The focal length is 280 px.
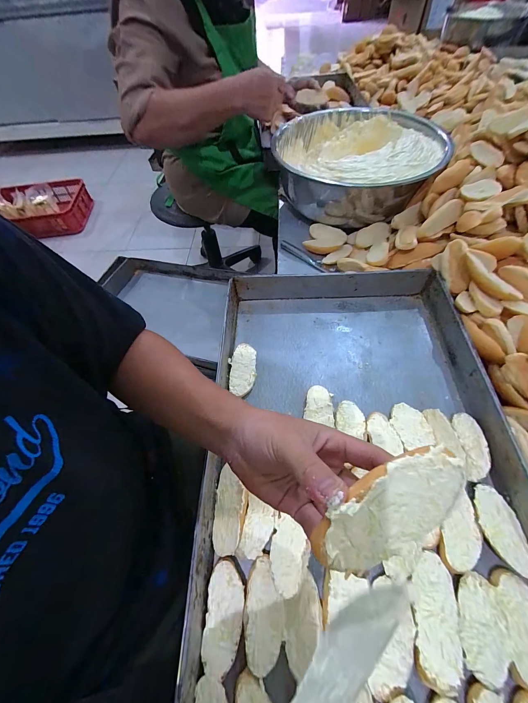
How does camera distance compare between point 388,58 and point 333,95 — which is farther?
point 388,58

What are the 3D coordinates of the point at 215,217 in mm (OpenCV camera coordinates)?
(-165, -463, 944)

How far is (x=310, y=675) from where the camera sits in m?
0.120

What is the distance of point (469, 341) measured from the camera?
1.286 ft

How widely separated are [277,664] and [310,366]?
34.6cm

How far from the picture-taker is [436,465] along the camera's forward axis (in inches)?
6.14

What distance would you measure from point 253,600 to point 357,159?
725 millimetres

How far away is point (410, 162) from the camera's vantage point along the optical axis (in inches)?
21.66

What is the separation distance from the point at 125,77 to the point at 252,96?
0.256 m

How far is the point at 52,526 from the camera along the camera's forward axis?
27.0 cm

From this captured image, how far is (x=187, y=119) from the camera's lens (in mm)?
573

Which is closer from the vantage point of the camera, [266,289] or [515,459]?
[515,459]

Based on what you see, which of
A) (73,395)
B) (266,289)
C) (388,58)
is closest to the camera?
(73,395)

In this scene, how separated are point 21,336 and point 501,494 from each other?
50.4cm

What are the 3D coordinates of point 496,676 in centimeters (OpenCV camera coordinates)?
(21.3, 29.8, 26.1)

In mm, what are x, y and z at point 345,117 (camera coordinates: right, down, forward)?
(207, -600, 694)

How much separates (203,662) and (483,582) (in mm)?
296

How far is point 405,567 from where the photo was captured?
0.997 ft

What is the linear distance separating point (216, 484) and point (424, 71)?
1.321m

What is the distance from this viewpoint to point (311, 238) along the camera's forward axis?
618 mm

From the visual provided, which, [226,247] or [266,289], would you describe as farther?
[226,247]

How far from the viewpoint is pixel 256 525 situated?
33.7cm

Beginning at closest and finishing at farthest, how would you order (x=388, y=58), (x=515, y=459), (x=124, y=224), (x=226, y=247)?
1. (x=515, y=459)
2. (x=388, y=58)
3. (x=226, y=247)
4. (x=124, y=224)
